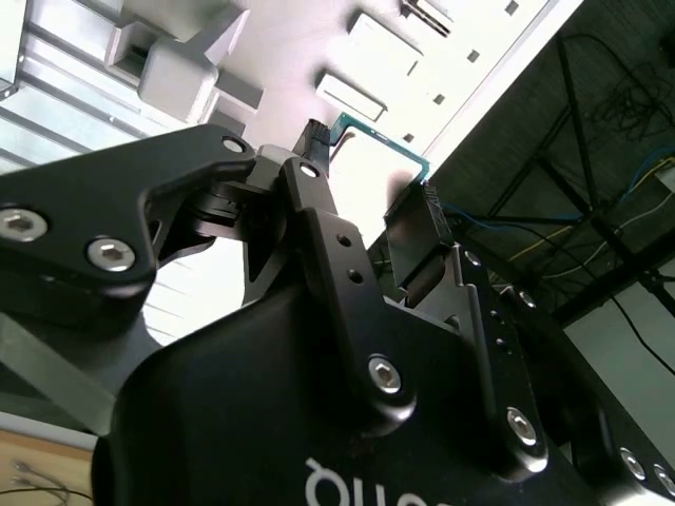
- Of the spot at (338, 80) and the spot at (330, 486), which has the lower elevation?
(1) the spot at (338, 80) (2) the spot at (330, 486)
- (1)
